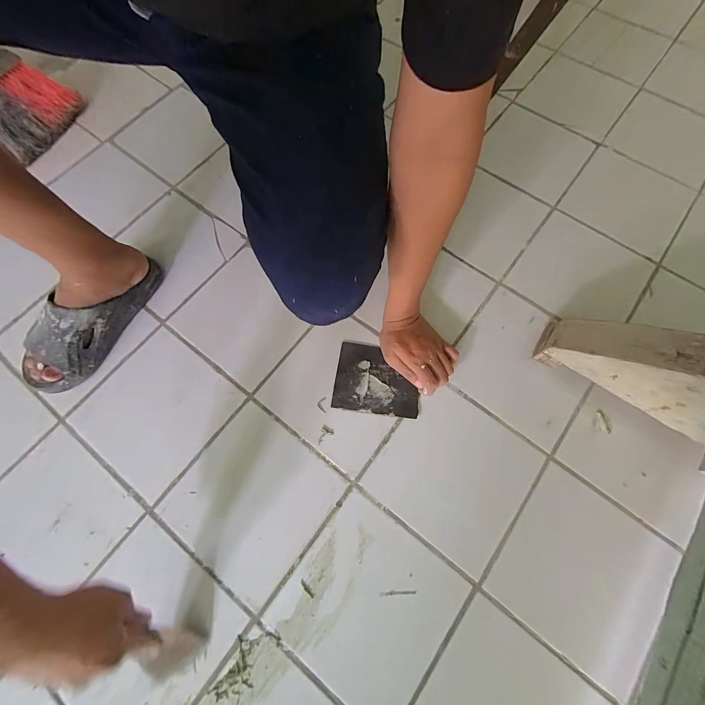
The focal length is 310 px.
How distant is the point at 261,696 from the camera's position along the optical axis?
15.53 inches

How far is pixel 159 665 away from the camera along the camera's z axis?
400mm

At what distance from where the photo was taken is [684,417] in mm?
420

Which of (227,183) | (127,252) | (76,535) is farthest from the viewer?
(227,183)

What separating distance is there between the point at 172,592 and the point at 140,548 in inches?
2.97

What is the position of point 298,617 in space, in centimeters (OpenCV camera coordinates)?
(-7.3, 35.9, 41.9)

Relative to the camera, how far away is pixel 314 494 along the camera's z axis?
1.538 ft

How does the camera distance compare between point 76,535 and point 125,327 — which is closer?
point 76,535

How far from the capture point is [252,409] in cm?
50.5

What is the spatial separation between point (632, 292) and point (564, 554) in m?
0.470

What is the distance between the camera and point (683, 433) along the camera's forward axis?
0.445 meters

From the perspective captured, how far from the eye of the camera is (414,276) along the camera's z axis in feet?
1.385

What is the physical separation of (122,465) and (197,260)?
14.74 inches

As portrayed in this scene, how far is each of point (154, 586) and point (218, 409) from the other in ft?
0.816

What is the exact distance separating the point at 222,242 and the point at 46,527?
0.526 m

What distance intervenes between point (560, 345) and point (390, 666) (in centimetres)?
50.2

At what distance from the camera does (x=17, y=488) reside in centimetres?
44.9

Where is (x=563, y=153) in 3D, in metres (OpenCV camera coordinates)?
(0.456, -0.430, 0.668)

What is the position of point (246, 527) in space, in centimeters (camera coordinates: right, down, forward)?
(-15.6, 25.9, 45.7)

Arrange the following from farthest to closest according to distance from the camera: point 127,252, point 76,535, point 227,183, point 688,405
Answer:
point 227,183 → point 127,252 → point 76,535 → point 688,405

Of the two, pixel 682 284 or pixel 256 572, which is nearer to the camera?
pixel 256 572

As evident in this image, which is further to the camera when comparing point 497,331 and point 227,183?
point 227,183

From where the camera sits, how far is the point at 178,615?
0.417m
